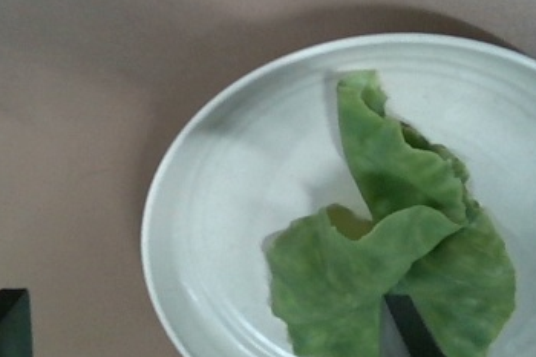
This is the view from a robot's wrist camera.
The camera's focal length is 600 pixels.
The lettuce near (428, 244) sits 96 mm from the gripper's fingertips.
